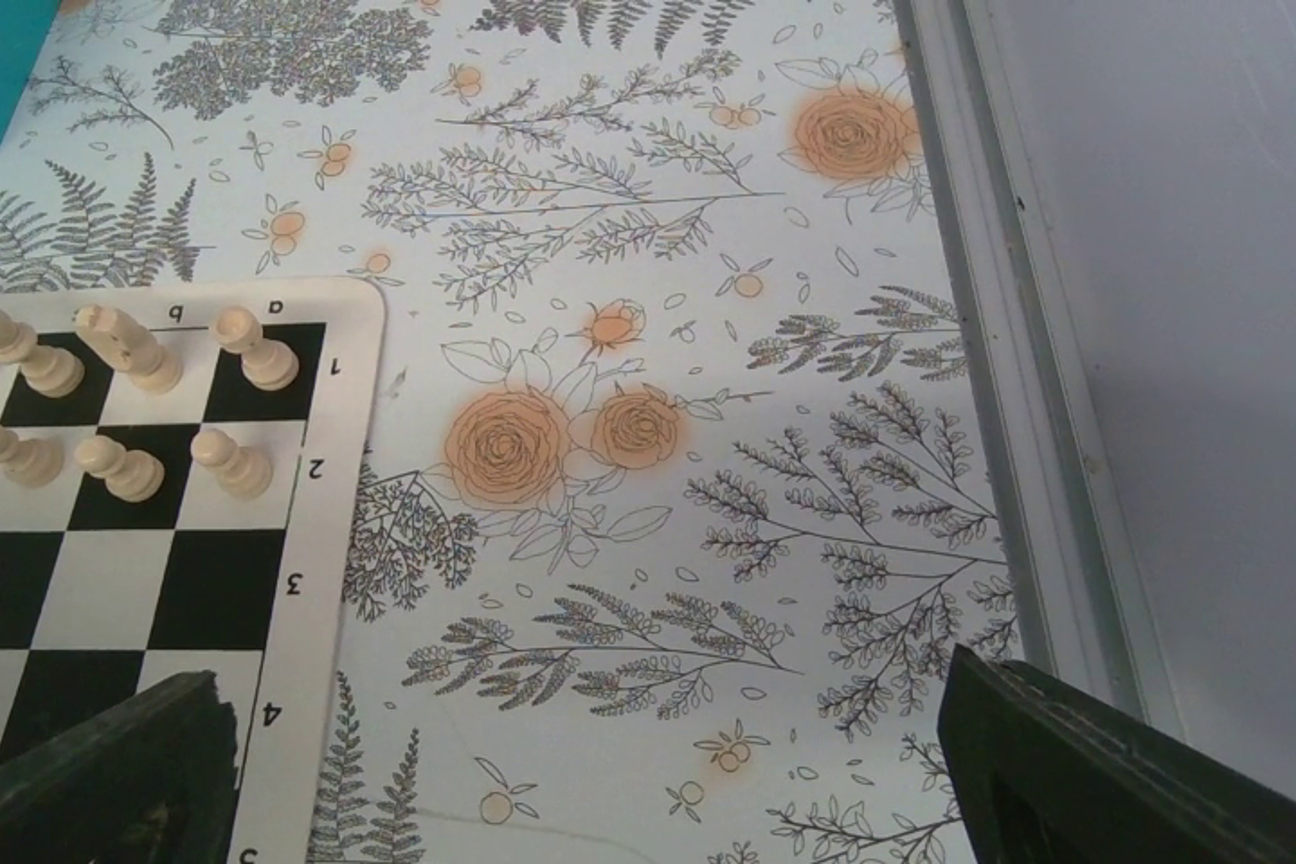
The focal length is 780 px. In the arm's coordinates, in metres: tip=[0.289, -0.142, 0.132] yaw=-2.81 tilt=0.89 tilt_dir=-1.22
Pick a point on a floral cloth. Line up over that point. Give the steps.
Floral cloth: pixel (675, 575)
Where the gripper would land: (623, 766)
Offset right in the image: about 0.017 m
Offset up in the image: about 0.051 m
Image right, in the arm's axes = (cos(yaw), sin(yaw)) = (cos(-2.81), sin(-2.81)) = (-0.946, -0.326)
Image up, in the arm's axes = (-sin(yaw), cos(yaw)) = (0.326, -0.946)
Move = offset right * image right + offset up * image up = 0.017 * (-0.946, -0.326) + 0.051 * (0.326, -0.946) = (0.001, -0.054) m
Goal = tip + move = (0.289, -0.142) + (0.001, -0.054) = (0.290, -0.196) m
Length of the move = sqrt(0.001^2 + (-0.054)^2) = 0.054 m
Lined up to begin with (within 0.02 m)? 0.054 >= 0.02, so no
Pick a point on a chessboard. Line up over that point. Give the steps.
Chessboard: pixel (24, 602)
Where the gripper would land: (623, 766)
Offset right in the image: about -0.184 m
Offset up in the image: about 0.046 m
Image right, in the arm's axes = (cos(yaw), sin(yaw)) = (cos(-2.81), sin(-2.81)) = (-0.946, -0.326)
Image up, in the arm's axes = (-sin(yaw), cos(yaw)) = (0.326, -0.946)
Move = offset right * image right + offset up * image up = -0.184 * (-0.946, -0.326) + 0.046 * (0.326, -0.946) = (0.189, 0.016) m
Goal = tip + move = (0.289, -0.142) + (0.189, 0.016) = (0.478, -0.126) m
Length of the move = sqrt(0.189^2 + 0.016^2) = 0.190 m
Lined up to begin with (within 0.02 m)? 0.190 >= 0.02, so no
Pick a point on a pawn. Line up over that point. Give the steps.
Pawn: pixel (242, 467)
Where the gripper would land: (623, 766)
Offset right in the image: about -0.115 m
Offset up in the image: about 0.084 m
Image right, in the arm's axes = (cos(yaw), sin(yaw)) = (cos(-2.81), sin(-2.81)) = (-0.946, -0.326)
Image up, in the arm's axes = (-sin(yaw), cos(yaw)) = (0.326, -0.946)
Move = offset right * image right + offset up * image up = -0.115 * (-0.946, -0.326) + 0.084 * (0.326, -0.946) = (0.136, -0.042) m
Goal = tip + move = (0.289, -0.142) + (0.136, -0.042) = (0.425, -0.184) m
Length of the move = sqrt(0.136^2 + (-0.042)^2) = 0.142 m
Lined up to begin with (within 0.02 m)? 0.142 >= 0.02, so no
